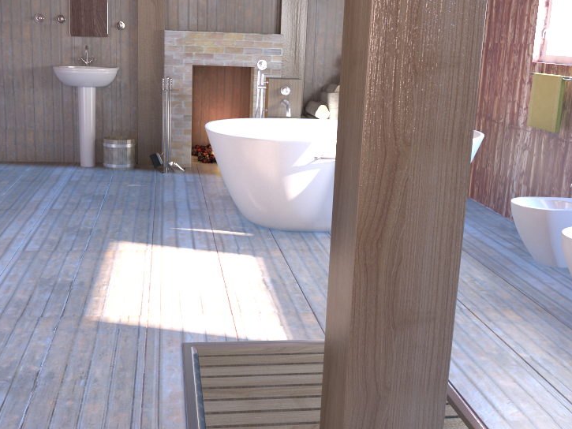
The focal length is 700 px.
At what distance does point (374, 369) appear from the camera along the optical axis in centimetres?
170

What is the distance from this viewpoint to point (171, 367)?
2.75 m

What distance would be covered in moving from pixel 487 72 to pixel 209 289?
3.31 m

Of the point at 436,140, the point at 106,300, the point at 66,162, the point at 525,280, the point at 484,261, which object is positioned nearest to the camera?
the point at 436,140

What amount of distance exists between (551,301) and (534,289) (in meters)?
0.18

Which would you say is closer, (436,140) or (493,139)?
(436,140)

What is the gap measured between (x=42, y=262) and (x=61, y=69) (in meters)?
2.86

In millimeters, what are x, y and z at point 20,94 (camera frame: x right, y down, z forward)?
(-2528, -1147, 6553)

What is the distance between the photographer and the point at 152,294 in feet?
11.4

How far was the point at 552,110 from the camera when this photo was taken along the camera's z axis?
4.54 meters

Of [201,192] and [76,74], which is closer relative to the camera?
[201,192]

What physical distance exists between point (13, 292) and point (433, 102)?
101 inches

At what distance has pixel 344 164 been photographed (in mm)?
1721

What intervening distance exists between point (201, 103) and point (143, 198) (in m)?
2.82

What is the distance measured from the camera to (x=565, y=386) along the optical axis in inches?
109

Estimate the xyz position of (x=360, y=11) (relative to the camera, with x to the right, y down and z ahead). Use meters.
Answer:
(0.17, -0.46, 1.57)

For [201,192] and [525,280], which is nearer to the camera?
[525,280]

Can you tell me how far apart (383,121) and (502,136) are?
13.7 ft

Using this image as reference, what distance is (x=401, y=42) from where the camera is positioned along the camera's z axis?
4.96ft

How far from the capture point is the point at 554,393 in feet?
8.87

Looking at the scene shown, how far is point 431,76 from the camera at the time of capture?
154 cm

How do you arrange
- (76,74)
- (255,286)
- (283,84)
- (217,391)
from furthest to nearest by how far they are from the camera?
1. (76,74)
2. (283,84)
3. (255,286)
4. (217,391)

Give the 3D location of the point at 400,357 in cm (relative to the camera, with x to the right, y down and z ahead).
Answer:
(27, 34, 171)
